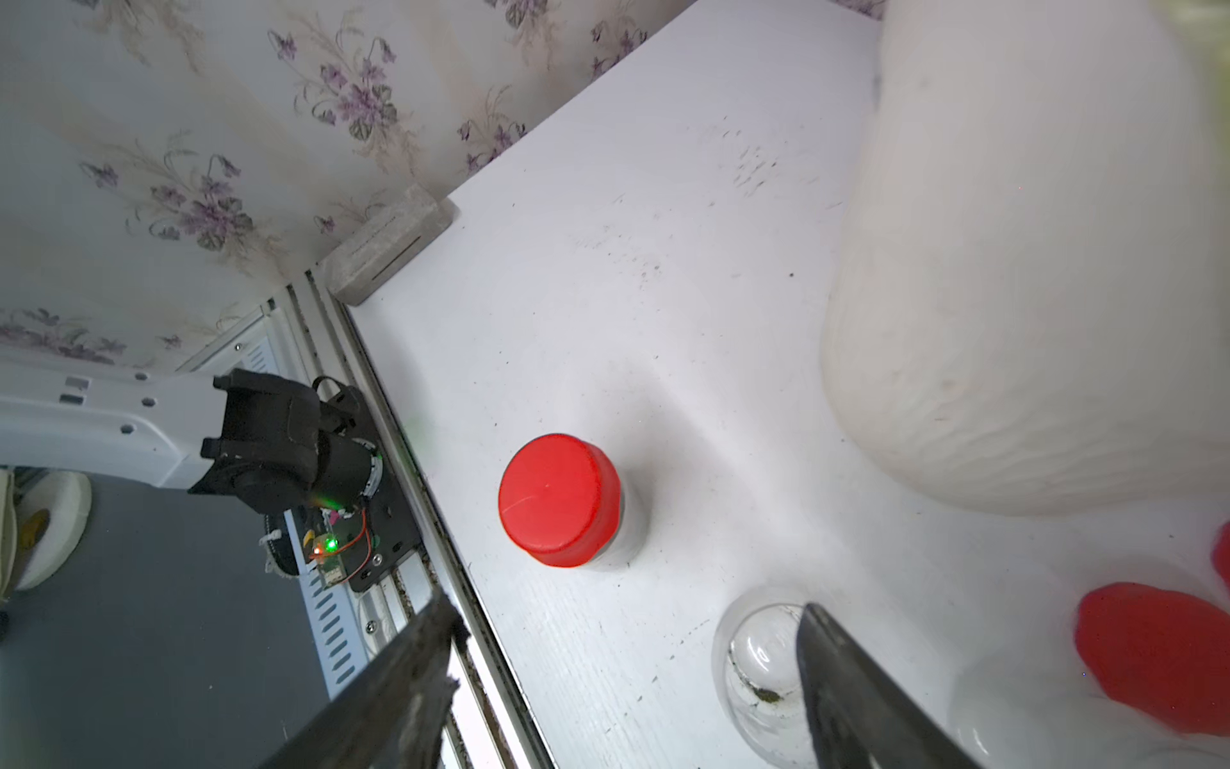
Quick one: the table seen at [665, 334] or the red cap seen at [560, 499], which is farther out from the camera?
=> the table
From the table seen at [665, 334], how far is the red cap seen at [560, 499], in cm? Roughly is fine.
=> 22 cm
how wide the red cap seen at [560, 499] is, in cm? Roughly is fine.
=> 7 cm
